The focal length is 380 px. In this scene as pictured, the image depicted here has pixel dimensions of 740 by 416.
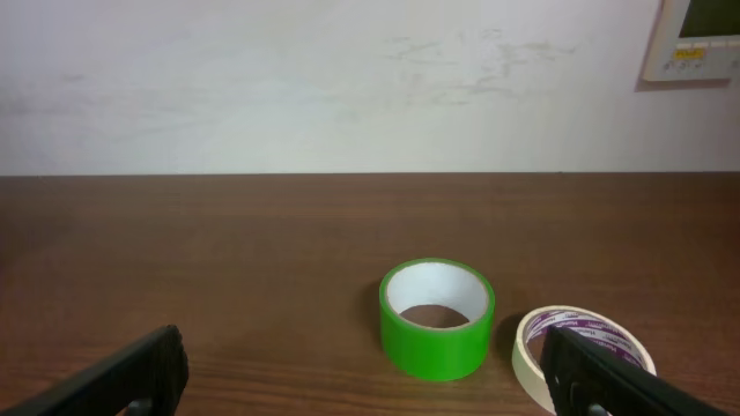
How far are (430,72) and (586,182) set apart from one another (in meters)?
0.293

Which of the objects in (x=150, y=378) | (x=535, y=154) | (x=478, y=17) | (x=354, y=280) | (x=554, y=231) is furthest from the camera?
(x=535, y=154)

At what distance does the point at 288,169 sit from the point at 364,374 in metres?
0.428

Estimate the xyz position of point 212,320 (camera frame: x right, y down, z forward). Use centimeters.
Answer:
(-14.5, 10.7, 35.0)

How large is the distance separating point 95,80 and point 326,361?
0.600 meters

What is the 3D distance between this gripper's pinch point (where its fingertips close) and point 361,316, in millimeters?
262

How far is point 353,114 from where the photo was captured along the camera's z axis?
1.945ft

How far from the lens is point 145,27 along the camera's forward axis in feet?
1.820

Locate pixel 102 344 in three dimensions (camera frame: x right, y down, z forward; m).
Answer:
(-0.234, 0.123, 0.329)

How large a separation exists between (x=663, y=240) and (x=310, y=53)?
518 mm

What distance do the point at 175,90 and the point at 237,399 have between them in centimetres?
50.4

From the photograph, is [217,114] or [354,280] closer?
[354,280]

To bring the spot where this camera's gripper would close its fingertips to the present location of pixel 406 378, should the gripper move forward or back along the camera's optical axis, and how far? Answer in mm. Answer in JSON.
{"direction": "forward", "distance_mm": 193}

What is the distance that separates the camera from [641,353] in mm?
266

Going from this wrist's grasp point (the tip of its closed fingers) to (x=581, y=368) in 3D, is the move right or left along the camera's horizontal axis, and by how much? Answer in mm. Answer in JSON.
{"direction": "right", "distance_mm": 46}

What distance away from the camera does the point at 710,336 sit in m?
0.309

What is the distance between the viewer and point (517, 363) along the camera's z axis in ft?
0.916

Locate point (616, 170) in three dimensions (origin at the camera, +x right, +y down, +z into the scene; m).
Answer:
(0.403, -0.058, 0.599)

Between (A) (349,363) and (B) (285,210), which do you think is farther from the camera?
(B) (285,210)

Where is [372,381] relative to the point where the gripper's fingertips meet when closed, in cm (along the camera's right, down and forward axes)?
(0.5, 9.9, 19.1)

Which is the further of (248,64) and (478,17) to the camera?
(248,64)

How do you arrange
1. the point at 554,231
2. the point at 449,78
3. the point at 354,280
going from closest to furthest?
1. the point at 354,280
2. the point at 554,231
3. the point at 449,78

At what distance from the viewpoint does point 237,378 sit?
0.965 ft

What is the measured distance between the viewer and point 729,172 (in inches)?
22.77

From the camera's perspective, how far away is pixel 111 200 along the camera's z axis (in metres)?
0.592

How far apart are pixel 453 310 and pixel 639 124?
1.482 feet

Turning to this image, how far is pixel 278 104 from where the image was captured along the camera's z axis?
1.951 feet
